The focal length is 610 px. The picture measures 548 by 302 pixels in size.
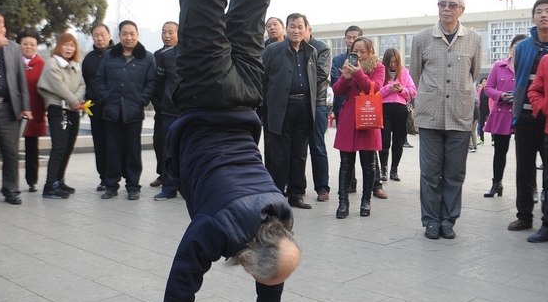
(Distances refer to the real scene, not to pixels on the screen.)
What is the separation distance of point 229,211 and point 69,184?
20.9 feet

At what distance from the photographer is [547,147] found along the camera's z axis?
206 inches

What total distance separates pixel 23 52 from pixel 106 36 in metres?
1.13

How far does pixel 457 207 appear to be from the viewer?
17.7 feet

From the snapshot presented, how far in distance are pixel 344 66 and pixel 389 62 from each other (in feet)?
7.68

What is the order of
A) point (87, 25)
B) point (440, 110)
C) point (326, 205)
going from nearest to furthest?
point (440, 110) < point (326, 205) < point (87, 25)

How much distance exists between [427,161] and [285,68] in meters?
2.03

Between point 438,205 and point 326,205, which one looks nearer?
point 438,205

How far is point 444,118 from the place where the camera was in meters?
5.32

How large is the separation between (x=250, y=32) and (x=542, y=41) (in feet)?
12.1

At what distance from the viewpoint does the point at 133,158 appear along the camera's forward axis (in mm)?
7378

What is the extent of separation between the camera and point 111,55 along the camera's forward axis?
7.37 meters

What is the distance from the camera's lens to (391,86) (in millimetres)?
7469

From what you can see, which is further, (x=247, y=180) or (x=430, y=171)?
(x=430, y=171)

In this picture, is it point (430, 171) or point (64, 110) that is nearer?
point (430, 171)

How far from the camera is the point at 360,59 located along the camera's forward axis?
6.48 meters

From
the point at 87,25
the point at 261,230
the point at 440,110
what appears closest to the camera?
the point at 261,230

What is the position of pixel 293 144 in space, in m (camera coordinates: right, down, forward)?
(0.22, -0.08, 6.95)

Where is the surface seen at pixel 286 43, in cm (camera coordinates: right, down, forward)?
(14, -121, 679)

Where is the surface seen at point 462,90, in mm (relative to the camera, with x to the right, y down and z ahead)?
(1647, -530, 5357)

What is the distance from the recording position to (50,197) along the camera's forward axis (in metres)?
7.28

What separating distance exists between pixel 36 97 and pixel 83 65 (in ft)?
2.34

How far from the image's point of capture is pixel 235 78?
2.99 meters
